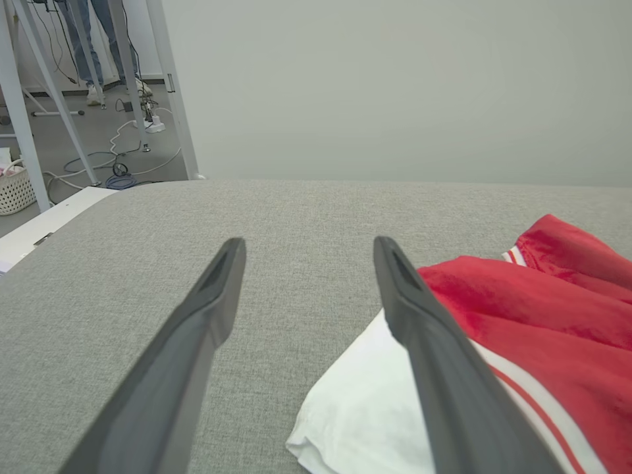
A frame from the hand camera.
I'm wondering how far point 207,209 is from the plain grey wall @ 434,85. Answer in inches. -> roughly 18in
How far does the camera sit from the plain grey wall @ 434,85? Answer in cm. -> Maybe 57cm.
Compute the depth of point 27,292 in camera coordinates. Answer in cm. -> I'd estimate 27cm.
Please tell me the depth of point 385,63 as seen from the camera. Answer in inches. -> Maybe 22in.
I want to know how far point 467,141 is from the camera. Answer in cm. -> The camera is 63cm from point 467,141.
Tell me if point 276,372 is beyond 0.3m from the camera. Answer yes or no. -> No.
